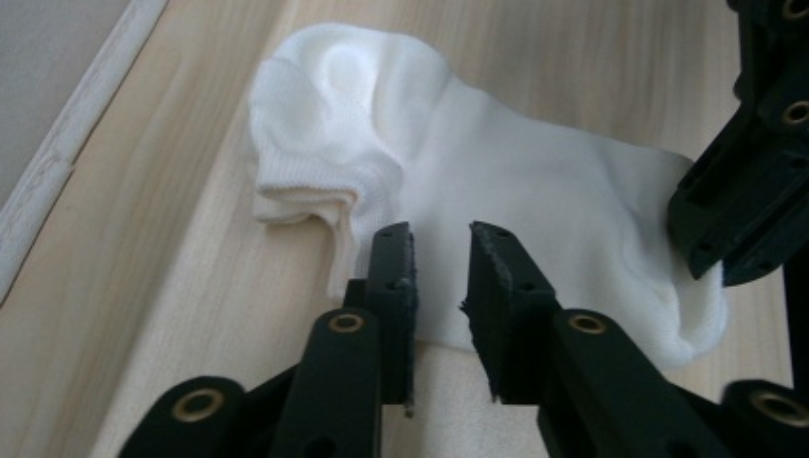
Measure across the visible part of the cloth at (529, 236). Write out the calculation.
True size ≈ 12.5 cm
Edges: (251, 114), (724, 323)
Apparent size = √((724 − 251)² + (323 − 114)²) = 517 px
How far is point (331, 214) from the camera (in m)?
0.100
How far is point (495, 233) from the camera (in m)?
0.092
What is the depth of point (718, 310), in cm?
10.0
